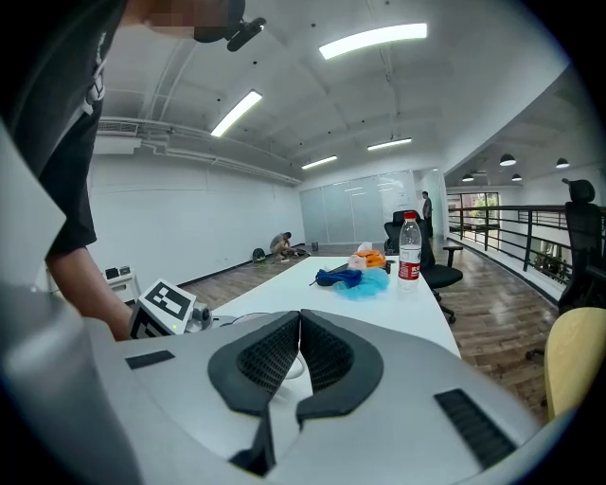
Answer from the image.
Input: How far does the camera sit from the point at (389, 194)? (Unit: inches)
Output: Estimated at 162.8 in.
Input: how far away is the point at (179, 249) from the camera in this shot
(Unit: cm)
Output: 256.3 cm.
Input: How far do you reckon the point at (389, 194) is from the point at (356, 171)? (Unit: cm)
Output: Roughly 140.0 cm in a straight line.
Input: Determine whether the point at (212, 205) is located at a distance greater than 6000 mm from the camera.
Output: No
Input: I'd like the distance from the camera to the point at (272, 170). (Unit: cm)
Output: The camera is 446.4 cm from the point at (272, 170).
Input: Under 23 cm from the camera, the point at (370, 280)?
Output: No
